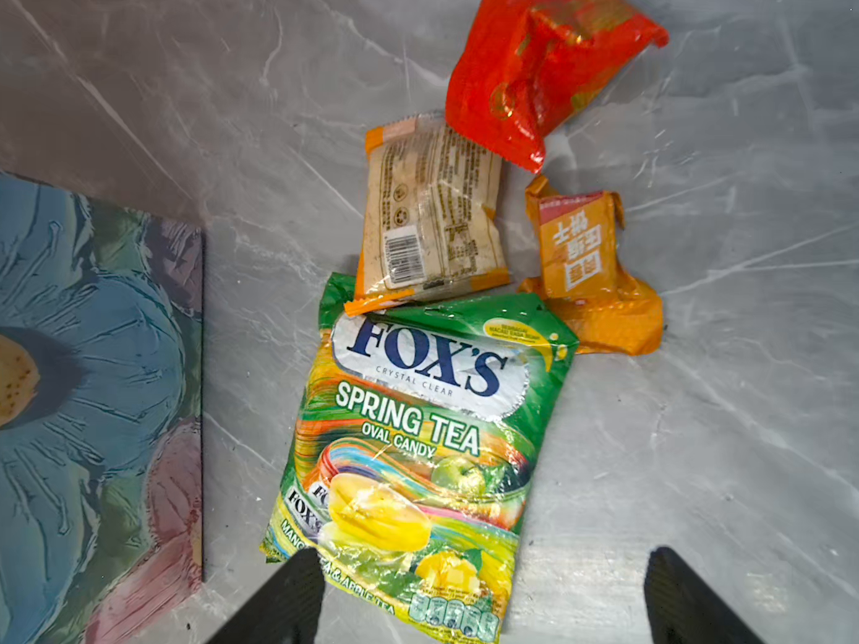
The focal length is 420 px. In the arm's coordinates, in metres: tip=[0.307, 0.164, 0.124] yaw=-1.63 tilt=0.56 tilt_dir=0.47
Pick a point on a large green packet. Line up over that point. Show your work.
Large green packet: at (432, 385)
Where the gripper would land: (543, 453)
Offset right in the picture ≈ -0.049 m
Offset up in the picture ≈ 0.028 m
Picture right, in the arm's axes = (cos(yaw), sin(yaw)) = (cos(-1.63), sin(-1.63)) = (-0.059, -0.998)
Picture up, in the arm's axes = (-sin(yaw), cos(yaw)) = (0.998, -0.059)
Move = offset right · picture right + offset up · picture up = -0.049 · (-0.059, -0.998) + 0.028 · (0.998, -0.059) = (0.031, 0.047) m
New position = tip + move = (0.307, 0.164) + (0.031, 0.047) = (0.338, 0.211) m
Distance to move = √(0.031² + 0.047²) = 0.056 m
Already lined up (within 0.02 m)? 0.056 ≥ 0.02, so no
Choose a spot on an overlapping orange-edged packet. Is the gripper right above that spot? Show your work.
Overlapping orange-edged packet: at (602, 300)
Where the gripper would land: (543, 453)
Offset right in the picture ≈ 0.025 m
Offset up in the picture ≈ 0.064 m
Picture right, in the arm's axes = (cos(yaw), sin(yaw)) = (cos(-1.63), sin(-1.63)) = (-0.059, -0.998)
Picture up, in the arm's axes = (-sin(yaw), cos(yaw)) = (0.998, -0.059)
Move = offset right · picture right + offset up · picture up = 0.025 · (-0.059, -0.998) + 0.064 · (0.998, -0.059) = (0.062, -0.029) m
New position = tip + move = (0.307, 0.164) + (0.062, -0.029) = (0.369, 0.135) m
Distance to move = √(0.062² + (-0.029)²) = 0.068 m
Lined up (within 0.02 m)? 0.068 ≥ 0.02, so no
